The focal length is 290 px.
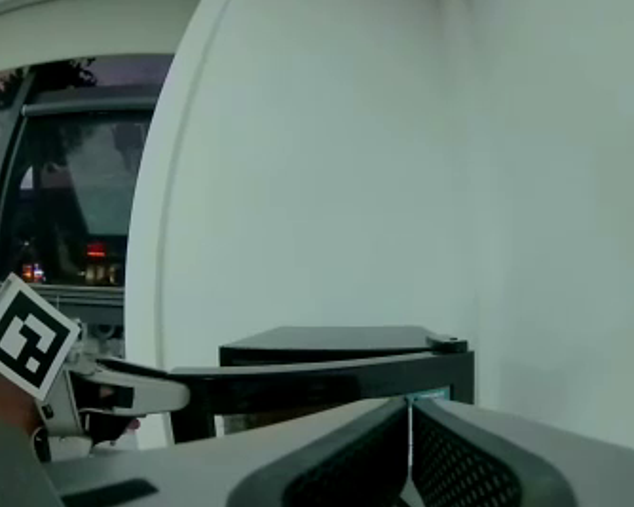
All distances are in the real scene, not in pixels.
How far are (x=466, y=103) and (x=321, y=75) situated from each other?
1.716ft

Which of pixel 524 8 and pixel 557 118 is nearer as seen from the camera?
pixel 557 118

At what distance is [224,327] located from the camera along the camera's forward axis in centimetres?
80.9

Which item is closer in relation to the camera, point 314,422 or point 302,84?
point 314,422

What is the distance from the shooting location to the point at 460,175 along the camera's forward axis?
2.900 ft

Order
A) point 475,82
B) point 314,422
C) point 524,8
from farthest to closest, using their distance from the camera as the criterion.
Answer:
point 475,82
point 524,8
point 314,422

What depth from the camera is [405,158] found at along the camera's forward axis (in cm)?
91.6

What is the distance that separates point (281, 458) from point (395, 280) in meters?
0.826

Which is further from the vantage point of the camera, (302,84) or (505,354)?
(302,84)

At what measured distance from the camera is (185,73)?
893mm

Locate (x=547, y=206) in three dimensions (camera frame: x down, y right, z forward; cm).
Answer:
(-12.8, 56.8, 55.7)

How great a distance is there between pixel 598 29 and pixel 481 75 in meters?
0.495

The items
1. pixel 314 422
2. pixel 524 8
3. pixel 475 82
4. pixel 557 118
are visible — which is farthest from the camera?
pixel 475 82

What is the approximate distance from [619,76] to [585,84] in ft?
0.316

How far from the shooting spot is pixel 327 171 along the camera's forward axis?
2.920 feet

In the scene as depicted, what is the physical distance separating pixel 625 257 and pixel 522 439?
0.603 metres

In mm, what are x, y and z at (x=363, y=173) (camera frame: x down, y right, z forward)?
(-256, 140, 898)

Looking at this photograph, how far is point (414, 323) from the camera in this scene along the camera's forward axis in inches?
33.03

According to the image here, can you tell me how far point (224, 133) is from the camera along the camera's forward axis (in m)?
0.887

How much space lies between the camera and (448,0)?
0.985 metres

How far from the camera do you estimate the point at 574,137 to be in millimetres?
468

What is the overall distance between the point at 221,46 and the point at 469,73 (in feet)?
2.964

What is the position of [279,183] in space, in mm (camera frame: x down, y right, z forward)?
(-207, -114, 875)
